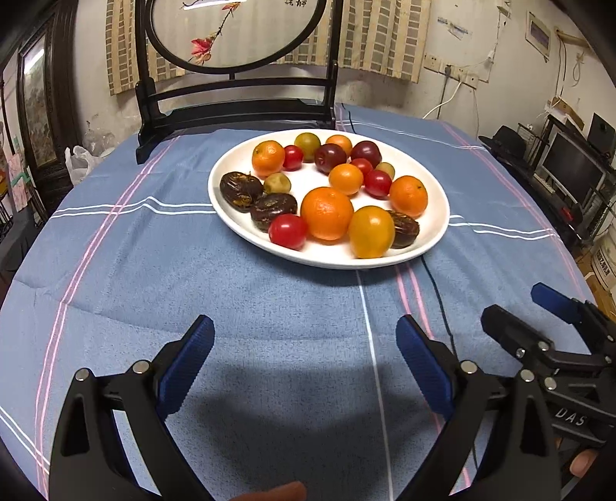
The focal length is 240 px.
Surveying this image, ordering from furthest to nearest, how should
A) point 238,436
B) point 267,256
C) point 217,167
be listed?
point 217,167, point 267,256, point 238,436

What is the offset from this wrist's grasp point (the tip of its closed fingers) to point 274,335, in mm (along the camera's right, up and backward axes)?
(-20, -21, -22)

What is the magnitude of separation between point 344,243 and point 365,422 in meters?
0.14

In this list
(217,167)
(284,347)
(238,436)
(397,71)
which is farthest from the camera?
(397,71)

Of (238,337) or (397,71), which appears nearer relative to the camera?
(238,337)

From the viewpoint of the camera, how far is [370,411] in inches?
4.75

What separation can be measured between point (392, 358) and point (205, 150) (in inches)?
14.48

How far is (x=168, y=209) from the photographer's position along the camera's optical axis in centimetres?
23.1

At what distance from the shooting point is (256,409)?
0.12m

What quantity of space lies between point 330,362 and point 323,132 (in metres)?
0.30

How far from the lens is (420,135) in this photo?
456 mm

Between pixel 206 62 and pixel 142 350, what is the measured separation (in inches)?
16.46

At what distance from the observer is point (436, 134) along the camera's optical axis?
1.585 ft

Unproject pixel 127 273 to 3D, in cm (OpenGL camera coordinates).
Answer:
(-16.2, -1.8, -17.2)

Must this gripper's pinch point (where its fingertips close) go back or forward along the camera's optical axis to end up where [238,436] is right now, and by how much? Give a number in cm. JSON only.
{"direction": "back", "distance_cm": 2.5}

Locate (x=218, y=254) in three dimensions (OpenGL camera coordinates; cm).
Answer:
(-7.4, 0.0, -19.5)

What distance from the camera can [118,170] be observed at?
0.965 feet

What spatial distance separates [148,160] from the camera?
315 millimetres

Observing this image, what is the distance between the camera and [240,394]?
12.4cm

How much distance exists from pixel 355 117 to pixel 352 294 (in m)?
0.47

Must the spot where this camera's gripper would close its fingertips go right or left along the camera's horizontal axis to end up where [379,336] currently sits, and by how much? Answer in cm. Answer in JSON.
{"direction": "right", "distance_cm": 5.3}

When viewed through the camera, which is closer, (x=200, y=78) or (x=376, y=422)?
(x=376, y=422)

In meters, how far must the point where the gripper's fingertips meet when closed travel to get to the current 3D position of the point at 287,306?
0.04

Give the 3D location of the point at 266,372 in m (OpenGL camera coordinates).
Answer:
(-0.024, -0.075, -0.136)

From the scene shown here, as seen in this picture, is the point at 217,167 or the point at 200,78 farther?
the point at 200,78

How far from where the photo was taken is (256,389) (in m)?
0.13

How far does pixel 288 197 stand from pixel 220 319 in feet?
0.38
